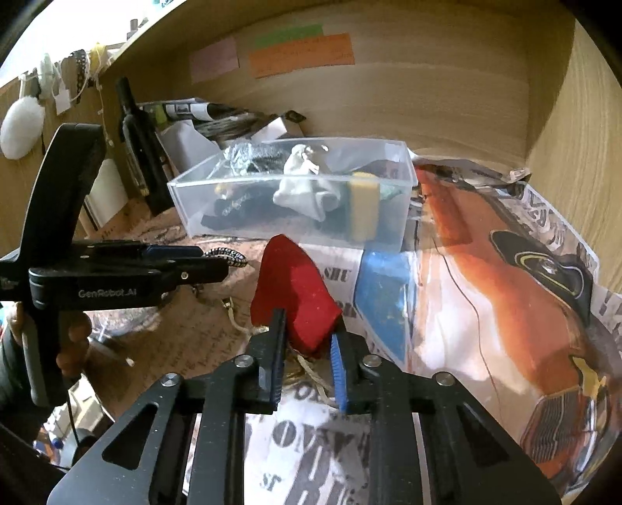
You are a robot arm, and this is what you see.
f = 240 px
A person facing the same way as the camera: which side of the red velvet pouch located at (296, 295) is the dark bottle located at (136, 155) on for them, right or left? left
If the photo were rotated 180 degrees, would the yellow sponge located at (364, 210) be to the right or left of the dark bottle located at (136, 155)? left
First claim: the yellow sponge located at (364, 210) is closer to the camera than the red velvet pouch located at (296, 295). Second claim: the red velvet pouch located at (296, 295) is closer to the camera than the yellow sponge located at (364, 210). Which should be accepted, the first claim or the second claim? the second claim
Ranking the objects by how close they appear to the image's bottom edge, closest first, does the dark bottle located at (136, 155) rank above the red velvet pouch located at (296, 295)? no
